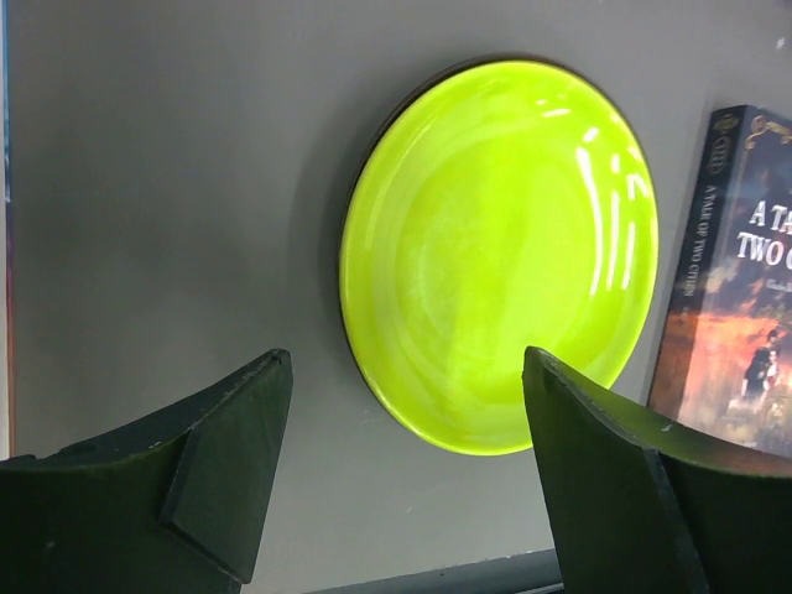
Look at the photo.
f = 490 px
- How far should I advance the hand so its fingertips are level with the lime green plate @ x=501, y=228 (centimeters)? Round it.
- 7 centimeters.
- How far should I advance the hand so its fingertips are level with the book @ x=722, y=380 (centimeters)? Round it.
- 6 centimeters.
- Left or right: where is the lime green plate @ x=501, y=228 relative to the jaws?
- Right.
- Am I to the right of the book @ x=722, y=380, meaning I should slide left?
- No.
